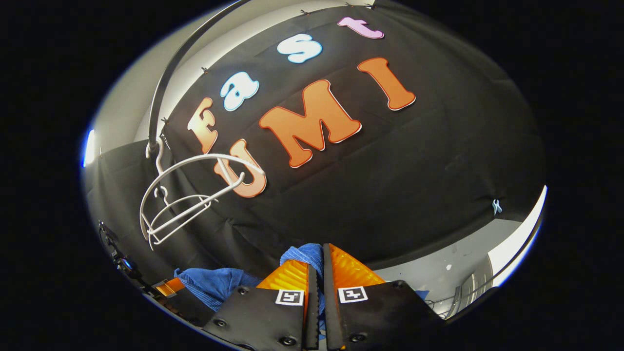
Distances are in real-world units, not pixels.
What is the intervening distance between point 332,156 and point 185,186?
0.943 m

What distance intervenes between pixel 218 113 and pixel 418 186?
1131 millimetres

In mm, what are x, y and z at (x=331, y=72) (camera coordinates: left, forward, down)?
(-79, 527, -526)

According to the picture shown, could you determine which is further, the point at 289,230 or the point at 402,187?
the point at 289,230

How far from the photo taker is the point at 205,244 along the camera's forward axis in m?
0.802

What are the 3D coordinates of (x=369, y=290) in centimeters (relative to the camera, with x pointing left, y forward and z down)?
(-3.1, 6.1, 7.1)

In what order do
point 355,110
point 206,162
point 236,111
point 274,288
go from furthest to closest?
point 206,162 > point 236,111 > point 355,110 > point 274,288

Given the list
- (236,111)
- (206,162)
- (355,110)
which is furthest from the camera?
(206,162)

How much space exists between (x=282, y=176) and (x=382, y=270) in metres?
1.199

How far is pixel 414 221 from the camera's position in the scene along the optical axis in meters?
0.702

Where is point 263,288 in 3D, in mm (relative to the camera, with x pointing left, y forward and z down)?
(29, 67, 73)

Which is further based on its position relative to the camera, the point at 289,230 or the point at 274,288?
the point at 289,230

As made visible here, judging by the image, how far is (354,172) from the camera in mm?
659

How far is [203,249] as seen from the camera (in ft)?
2.632

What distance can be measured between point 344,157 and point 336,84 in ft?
1.199

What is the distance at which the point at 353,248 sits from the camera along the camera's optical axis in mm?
833

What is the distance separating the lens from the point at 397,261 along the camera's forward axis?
0.895 m

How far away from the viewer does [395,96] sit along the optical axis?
508 millimetres

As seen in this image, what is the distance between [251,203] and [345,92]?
0.785 meters

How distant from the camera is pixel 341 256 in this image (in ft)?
0.376

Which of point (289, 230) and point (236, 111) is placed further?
point (289, 230)

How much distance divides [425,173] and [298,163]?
23.75 inches

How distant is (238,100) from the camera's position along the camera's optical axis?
63.6 centimetres
